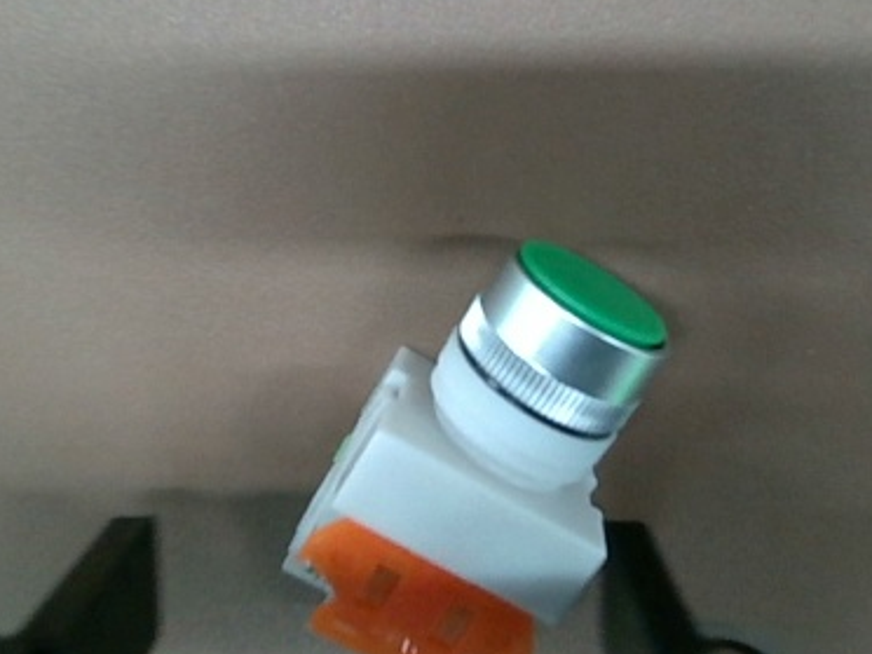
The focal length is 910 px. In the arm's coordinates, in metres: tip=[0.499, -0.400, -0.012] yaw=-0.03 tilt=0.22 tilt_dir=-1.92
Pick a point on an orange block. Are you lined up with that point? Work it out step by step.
Orange block: pixel (399, 610)
Where the gripper would land: (379, 552)
Gap right in the picture ≈ 0.008 m
Gap up in the picture ≈ 0.015 m, ignoring height (the point only appears below the landing spot because of the viewpoint)
Picture right, in the arm's axes = (cos(yaw), sin(yaw)) = (cos(-0.03), sin(-0.03)) = (1.000, -0.030)
Picture up, in the arm's axes = (-sin(yaw), cos(yaw)) = (0.030, 1.000)
Move = gap right * picture right + gap up * picture up = 0.008 * (1.000, -0.030) + 0.015 * (0.030, 1.000) = (0.008, 0.015) m
Goal = tip + move = (0.499, -0.400) + (0.008, 0.015) = (0.507, -0.385) m
Distance to move = sqrt(0.008^2 + 0.015^2) = 0.017 m
Lined up (within 0.02 m)? 0.017 < 0.02, so yes
